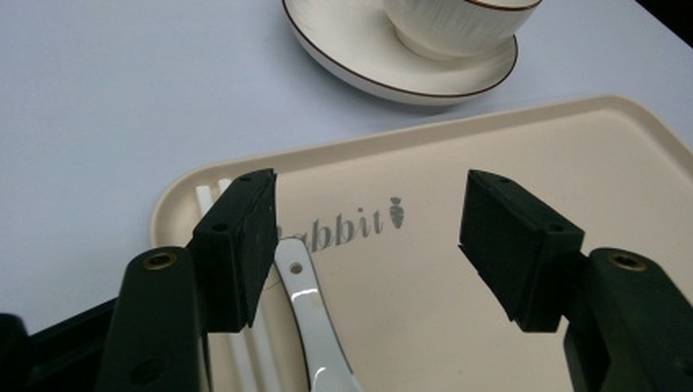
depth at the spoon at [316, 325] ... 6 in
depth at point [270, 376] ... 6 in
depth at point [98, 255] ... 6 in
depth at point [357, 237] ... 7 in
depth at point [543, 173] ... 10 in
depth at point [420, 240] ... 8 in
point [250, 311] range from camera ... 3 in
